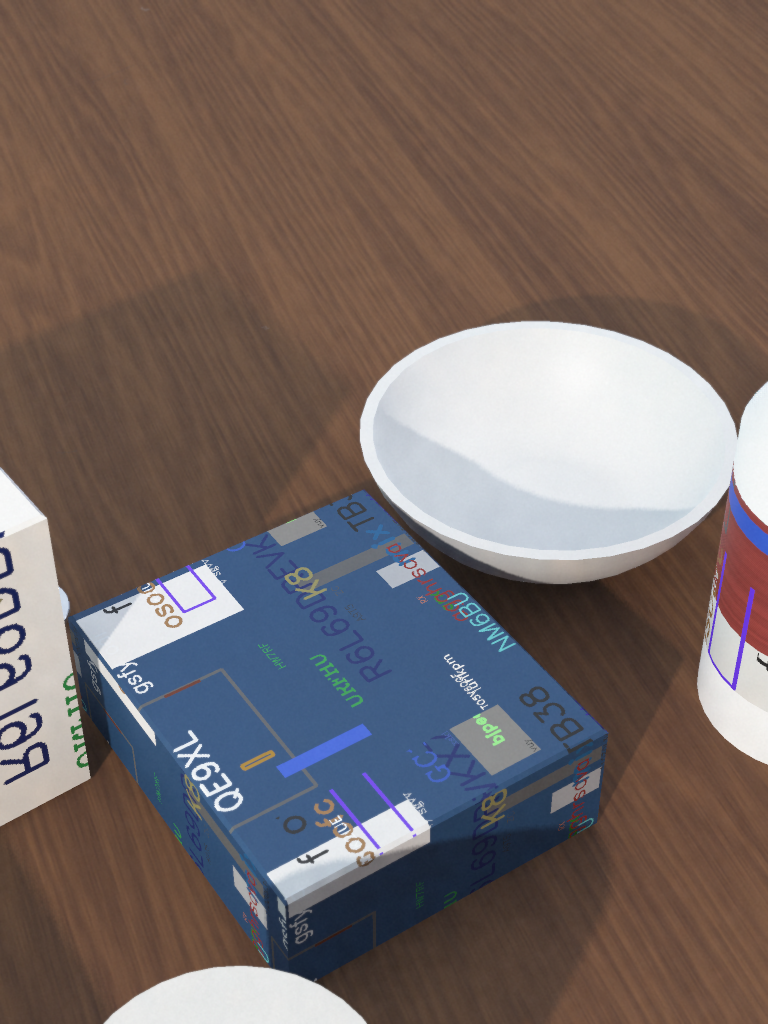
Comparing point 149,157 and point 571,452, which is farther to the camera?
point 149,157

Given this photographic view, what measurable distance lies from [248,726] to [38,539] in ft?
0.18

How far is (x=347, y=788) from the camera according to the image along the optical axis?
1.083ft

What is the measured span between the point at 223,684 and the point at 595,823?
80 mm

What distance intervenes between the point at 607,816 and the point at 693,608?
0.07 metres

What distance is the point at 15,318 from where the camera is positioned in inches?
19.37

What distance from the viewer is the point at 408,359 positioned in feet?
1.42

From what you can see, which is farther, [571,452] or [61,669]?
[571,452]

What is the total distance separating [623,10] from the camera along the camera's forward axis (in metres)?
0.63

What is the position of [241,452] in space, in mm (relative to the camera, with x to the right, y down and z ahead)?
(-36, -15, 449)

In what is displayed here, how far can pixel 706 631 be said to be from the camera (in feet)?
1.24

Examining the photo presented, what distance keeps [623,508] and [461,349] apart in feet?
0.19

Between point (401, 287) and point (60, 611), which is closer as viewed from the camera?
point (60, 611)

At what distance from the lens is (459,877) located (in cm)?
34.1

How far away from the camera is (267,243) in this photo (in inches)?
20.48

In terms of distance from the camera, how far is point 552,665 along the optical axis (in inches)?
15.49

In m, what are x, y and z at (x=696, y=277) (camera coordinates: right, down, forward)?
(0.089, -0.067, 0.507)
